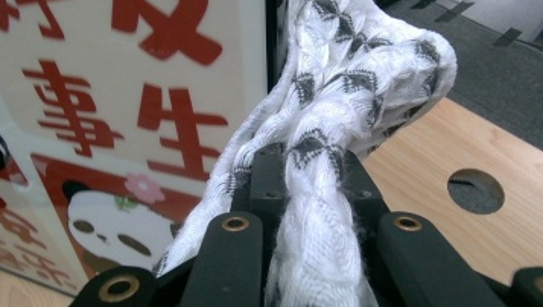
For this image, determine the depth of the cloth at pixel (333, 110).
~8.8 cm
For this image, determine the depth of pixel (350, 117).
~9.0 cm
For this image, determine the depth of pixel (60, 6).
~11.3 cm
For this image, determine the depth of pixel (123, 281).
~6.1 cm
For this image, determine the depth of pixel (114, 292).
~6.0 cm
For this image, determine the depth of pixel (342, 303).
~6.3 cm
